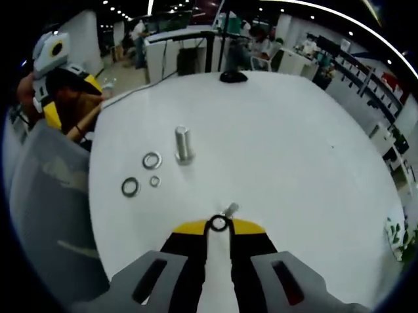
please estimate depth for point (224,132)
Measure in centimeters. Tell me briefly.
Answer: Around 28.3 cm.
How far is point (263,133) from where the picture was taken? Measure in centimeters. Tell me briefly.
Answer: Roughly 29.0 cm from the viewpoint.
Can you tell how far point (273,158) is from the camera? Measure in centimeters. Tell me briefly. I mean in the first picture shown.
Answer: Close to 25.0 cm.
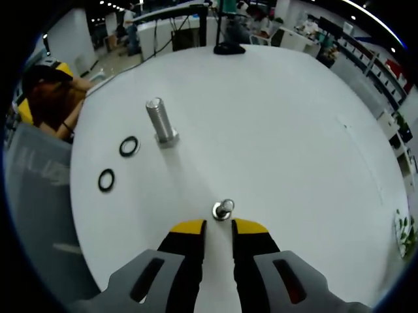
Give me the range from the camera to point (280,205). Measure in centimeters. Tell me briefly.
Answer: About 14.6 cm from the camera.
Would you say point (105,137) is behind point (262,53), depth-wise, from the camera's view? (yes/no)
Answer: no
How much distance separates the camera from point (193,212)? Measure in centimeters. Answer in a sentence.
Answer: The depth is 14.0 cm.
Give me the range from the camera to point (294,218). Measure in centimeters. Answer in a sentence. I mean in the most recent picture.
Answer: Its depth is about 13.8 cm.
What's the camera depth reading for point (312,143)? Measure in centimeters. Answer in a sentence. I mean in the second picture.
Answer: I'd say 19.1 cm.
